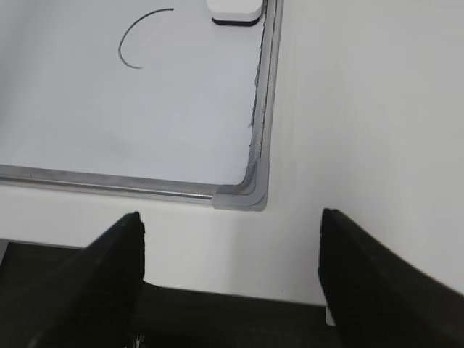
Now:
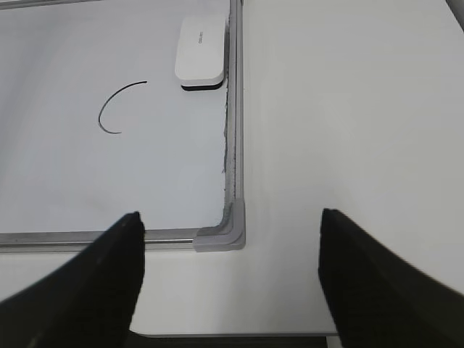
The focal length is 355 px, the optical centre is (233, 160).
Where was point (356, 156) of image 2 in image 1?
[400, 124]
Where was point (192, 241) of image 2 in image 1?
[211, 198]
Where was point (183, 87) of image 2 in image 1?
[213, 20]
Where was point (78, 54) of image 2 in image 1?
out of view
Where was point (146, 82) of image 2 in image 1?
[173, 9]
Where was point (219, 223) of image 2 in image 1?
[240, 182]
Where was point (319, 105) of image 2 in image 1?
[367, 58]
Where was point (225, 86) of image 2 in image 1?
[261, 24]
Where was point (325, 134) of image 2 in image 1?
[368, 93]
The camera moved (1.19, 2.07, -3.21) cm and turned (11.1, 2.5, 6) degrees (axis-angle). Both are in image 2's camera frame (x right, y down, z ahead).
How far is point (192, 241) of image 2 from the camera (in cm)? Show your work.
Same point in image 1: (211, 198)
Lens distortion: small
With the camera's turn undone = (211, 198) rotated by (-11.1, -2.5, -6) degrees = (202, 273)
Shift in y = 273 − 241 = 32 px
Pixels from centre = 273 − 160 = 113 px
Depth = (focal length × move down − pixels from centre × move ahead) ÷ shift = (355 × 2.07 − 113 × (-3.21)) ÷ 32 = (734.85 − (-362.73)) ÷ 32 = 1097.58 ÷ 32 = 34.3 cm
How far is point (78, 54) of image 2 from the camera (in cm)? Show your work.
Same point in image 1: out of view, so can't triangulate
Estimated depth ≈ 53.0 cm
